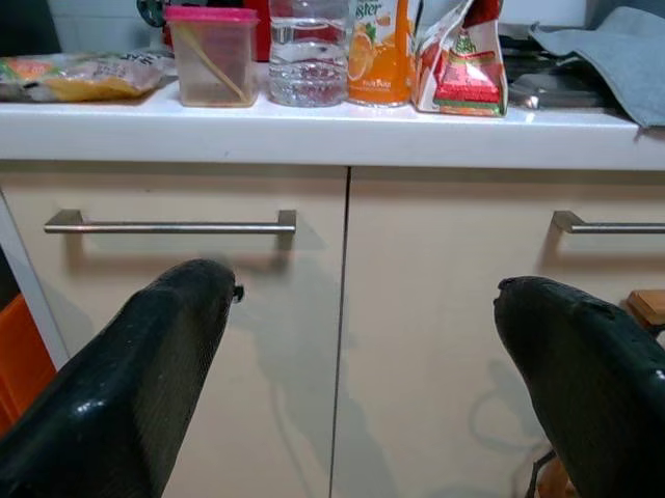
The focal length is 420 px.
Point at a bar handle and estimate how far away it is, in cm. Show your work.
Location: (170, 227)
Edges: (46, 223), (295, 223)
Span in pixels = 295 - 46 = 249 px
Physical span ≈ 19.7 cm
Depth = focal length * physical span / span in pixels = 420 * 19.7 / 249 = 33.2 cm
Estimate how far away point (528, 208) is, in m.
0.351
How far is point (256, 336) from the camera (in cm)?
42.0
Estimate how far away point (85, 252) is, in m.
0.366
